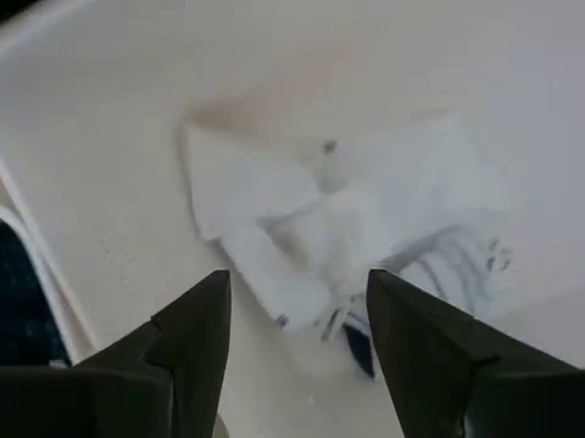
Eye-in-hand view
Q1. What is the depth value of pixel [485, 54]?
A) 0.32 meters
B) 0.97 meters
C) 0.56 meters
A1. A

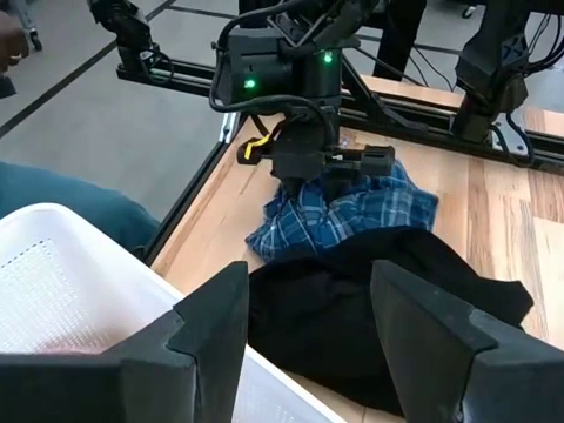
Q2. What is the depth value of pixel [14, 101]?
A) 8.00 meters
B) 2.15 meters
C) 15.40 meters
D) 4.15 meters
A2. B

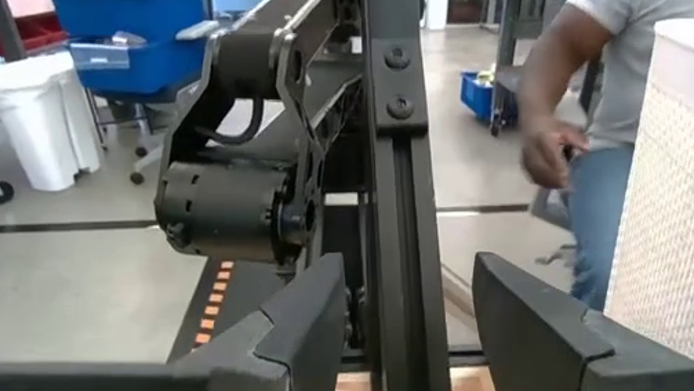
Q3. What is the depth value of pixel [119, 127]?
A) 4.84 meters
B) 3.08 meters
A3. B

